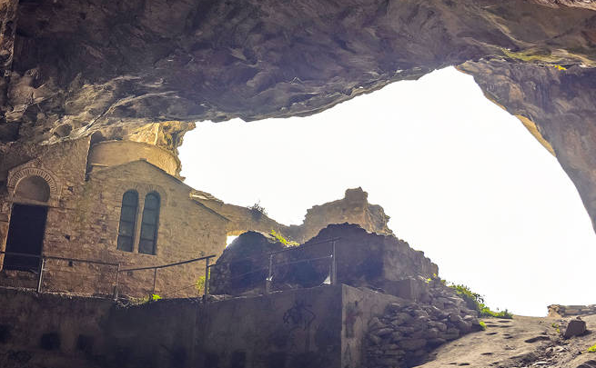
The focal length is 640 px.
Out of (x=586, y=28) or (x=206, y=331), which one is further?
(x=206, y=331)

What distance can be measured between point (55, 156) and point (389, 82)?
1033 cm

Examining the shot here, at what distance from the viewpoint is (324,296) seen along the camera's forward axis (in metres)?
13.4

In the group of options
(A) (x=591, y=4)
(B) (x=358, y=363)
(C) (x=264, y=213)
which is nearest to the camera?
(A) (x=591, y=4)

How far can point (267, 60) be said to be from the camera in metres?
15.6

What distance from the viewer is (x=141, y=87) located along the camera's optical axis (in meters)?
16.2

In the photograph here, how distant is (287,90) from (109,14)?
501cm

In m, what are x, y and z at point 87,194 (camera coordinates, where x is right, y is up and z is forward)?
(-6.70, -0.35, 19.83)

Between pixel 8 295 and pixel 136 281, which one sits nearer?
pixel 8 295

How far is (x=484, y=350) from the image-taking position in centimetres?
1226

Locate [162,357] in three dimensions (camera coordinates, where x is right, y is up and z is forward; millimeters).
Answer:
(-3134, -4007, 14475)

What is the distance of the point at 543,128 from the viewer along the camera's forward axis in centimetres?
1889

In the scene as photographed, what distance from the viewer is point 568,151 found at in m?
18.3

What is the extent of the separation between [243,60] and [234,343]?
6733mm

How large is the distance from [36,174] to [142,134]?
6.41 metres

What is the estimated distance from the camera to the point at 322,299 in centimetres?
1343

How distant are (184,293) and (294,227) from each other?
6.61 metres

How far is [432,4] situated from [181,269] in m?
12.0

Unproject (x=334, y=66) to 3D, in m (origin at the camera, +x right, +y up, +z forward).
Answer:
(0.86, 2.86, 15.69)

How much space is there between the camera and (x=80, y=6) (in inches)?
538

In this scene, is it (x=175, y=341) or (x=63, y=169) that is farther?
(x=63, y=169)

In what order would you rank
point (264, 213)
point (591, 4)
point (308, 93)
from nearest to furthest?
point (591, 4), point (308, 93), point (264, 213)

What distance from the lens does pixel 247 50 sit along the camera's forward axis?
1519 cm
